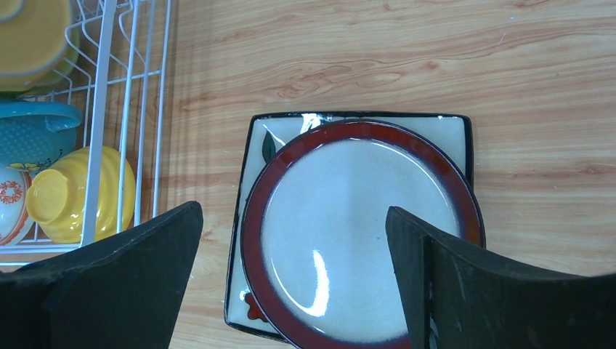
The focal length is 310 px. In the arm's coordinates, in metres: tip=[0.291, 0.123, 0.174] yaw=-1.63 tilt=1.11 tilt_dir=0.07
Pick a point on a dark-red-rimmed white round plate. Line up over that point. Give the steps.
Dark-red-rimmed white round plate: pixel (359, 233)
Where the gripper would land: (340, 224)
Error right in the picture ≈ 0.018 m
Error up in the picture ≈ -0.008 m
Picture right, in the arm's axes = (cos(yaw), sin(yaw)) = (cos(-1.63), sin(-1.63)) = (-0.059, -0.998)
Picture up, in the arm's axes = (-sin(yaw), cos(yaw)) = (0.998, -0.059)
Move = error right * picture right + error up * picture up = 0.018 * (-0.059, -0.998) + (-0.008) * (0.998, -0.059) = (-0.009, -0.017) m
Goal = tip + move = (0.291, 0.123) + (-0.009, -0.017) = (0.282, 0.106) m
Distance to move = sqrt((-0.009)^2 + (-0.017)^2) = 0.019 m
Lined up before moving (within 0.02 m)? 0.019 < 0.02, so yes
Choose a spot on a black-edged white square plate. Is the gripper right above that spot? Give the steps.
Black-edged white square plate: pixel (447, 129)
Where the gripper would land: (340, 224)
Error right in the picture ≈ 0.097 m
Error up in the picture ≈ 0.078 m
Picture right, in the arm's axes = (cos(yaw), sin(yaw)) = (cos(-1.63), sin(-1.63)) = (-0.059, -0.998)
Picture up, in the arm's axes = (-sin(yaw), cos(yaw)) = (0.998, -0.059)
Move = error right * picture right + error up * picture up = 0.097 * (-0.059, -0.998) + 0.078 * (0.998, -0.059) = (0.072, -0.101) m
Goal = tip + move = (0.291, 0.123) + (0.072, -0.101) = (0.363, 0.022) m
Distance to move = sqrt(0.072^2 + (-0.101)^2) = 0.124 m
Lined up (within 0.02 m)? 0.124 >= 0.02, so no
